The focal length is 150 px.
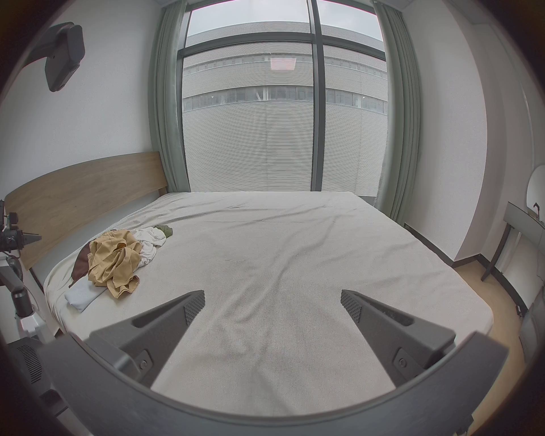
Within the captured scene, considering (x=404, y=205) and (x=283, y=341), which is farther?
(x=404, y=205)

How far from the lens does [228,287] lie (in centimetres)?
38.8

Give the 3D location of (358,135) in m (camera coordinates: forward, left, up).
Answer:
(1.193, -0.849, 0.808)

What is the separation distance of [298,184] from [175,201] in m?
1.201

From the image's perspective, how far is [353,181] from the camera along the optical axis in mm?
1385

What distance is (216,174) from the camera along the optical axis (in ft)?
4.827

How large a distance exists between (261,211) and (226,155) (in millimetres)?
874

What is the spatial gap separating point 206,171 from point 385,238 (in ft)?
5.316

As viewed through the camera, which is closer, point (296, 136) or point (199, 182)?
point (296, 136)

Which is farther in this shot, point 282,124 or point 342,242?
point 282,124

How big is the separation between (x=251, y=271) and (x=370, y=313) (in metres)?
0.423

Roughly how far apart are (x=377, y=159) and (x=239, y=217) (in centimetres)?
147.9

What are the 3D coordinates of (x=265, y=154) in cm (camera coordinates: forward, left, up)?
(140.6, 6.7, 63.8)

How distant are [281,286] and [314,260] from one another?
0.163 meters

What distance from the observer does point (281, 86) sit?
113.1 cm

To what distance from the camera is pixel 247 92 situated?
1.156 metres

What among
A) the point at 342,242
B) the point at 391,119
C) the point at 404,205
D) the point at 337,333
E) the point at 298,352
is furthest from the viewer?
the point at 404,205

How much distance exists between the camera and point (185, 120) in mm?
1244

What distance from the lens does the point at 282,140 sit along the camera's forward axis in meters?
1.352

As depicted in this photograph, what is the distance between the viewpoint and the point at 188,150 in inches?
53.61

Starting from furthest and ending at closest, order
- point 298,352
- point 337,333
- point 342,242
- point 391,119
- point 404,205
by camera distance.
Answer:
point 404,205, point 391,119, point 342,242, point 337,333, point 298,352

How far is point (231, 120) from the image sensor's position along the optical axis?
4.169ft

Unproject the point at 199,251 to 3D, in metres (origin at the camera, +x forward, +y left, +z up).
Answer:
(0.544, 0.289, -0.130)
